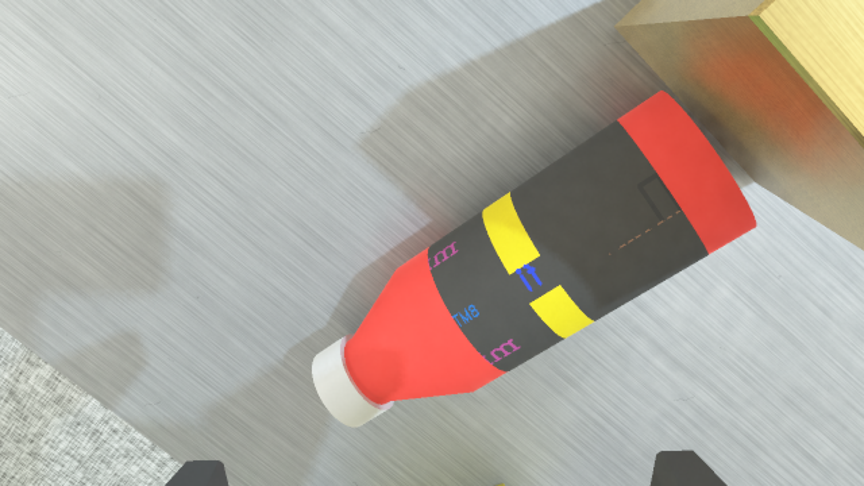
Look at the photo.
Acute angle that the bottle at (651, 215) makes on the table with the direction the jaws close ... 35°
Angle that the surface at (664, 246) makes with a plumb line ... 71°
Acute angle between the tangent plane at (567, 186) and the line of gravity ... 37°
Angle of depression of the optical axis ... 71°
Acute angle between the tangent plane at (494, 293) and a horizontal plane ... 16°
